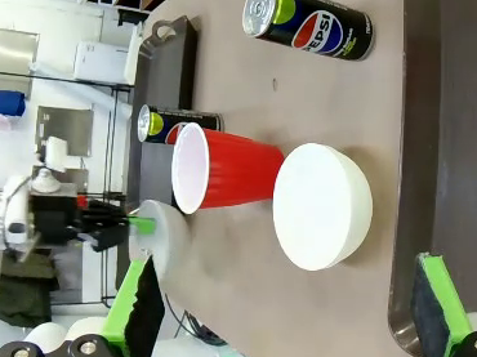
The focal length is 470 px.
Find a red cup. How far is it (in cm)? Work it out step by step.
Position in the image: (223, 169)
Edge pixels: (214, 206), (233, 135)
Apparent size = sqrt((233 - 214)^2 + (206 - 135)^2) = 73 px
Real size ≈ 7.7 cm
Distance = focal length * real size / apparent size = 470 * 7.7 / 73 = 49.6 cm
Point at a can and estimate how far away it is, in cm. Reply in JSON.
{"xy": [282, 14], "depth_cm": 36.6}
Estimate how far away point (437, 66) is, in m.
0.354
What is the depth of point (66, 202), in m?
0.573
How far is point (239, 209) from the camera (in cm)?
61.4
